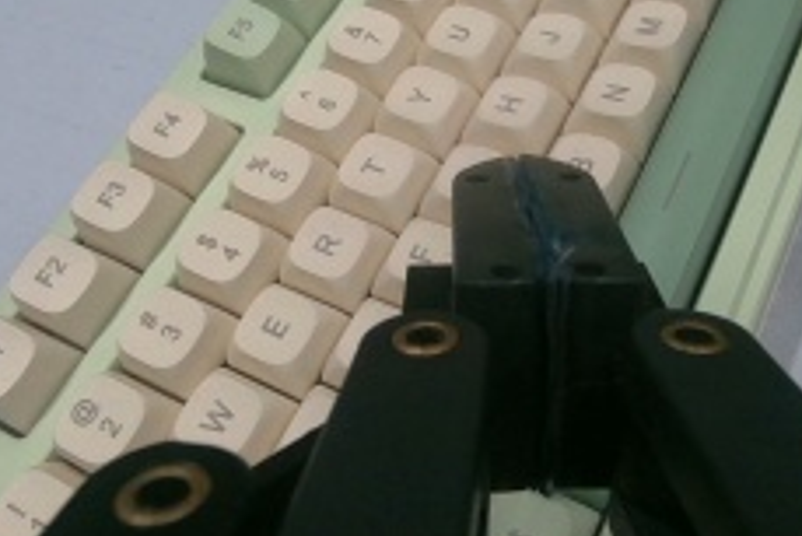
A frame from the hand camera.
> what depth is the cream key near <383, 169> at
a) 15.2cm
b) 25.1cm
a
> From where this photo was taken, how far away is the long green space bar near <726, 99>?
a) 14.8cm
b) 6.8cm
a
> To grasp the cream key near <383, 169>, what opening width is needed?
1.7cm
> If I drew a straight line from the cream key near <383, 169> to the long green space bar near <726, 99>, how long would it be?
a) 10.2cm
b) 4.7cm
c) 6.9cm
c
